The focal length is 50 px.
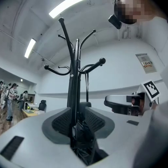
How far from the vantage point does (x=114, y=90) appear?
39.33 inches

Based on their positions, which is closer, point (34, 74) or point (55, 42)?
point (55, 42)

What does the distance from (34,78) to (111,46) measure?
13.641ft

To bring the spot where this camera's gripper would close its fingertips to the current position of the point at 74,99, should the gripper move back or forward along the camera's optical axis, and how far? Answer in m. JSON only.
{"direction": "forward", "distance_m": 0.054}

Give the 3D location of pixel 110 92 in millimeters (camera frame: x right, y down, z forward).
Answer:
(578, 178, 1020)

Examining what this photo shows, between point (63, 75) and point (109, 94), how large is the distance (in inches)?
59.82

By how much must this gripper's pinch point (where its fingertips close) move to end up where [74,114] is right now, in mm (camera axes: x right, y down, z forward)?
(-17, 35, 14)

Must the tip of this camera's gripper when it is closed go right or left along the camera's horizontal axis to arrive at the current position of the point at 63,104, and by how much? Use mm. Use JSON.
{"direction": "left", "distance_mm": 608}

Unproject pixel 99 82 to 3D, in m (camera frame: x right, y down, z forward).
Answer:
(0.324, -0.032, 1.070)

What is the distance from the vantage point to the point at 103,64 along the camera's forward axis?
1142 millimetres

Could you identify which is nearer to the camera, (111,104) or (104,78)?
(111,104)

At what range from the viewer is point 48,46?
1.43 m

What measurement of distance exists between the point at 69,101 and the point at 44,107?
2.44 metres

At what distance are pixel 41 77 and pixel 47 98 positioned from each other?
175.3 centimetres

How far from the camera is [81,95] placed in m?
1.27

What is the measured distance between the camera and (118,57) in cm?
103.4

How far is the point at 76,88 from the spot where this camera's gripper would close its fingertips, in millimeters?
84

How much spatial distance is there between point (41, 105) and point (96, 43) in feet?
10.65

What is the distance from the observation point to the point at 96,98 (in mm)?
1104

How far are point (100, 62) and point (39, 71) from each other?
3.98 m

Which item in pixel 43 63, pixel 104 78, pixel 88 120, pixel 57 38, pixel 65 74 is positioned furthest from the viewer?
pixel 43 63

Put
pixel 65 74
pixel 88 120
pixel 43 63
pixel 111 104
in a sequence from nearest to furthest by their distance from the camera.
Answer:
pixel 88 120
pixel 111 104
pixel 65 74
pixel 43 63

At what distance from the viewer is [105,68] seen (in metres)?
1.09

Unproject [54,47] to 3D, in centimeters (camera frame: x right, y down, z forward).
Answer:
(-116.4, -153.4, 157.0)

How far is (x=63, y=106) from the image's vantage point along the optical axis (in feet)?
4.54

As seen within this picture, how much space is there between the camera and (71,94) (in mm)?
168

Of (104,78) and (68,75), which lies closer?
(104,78)
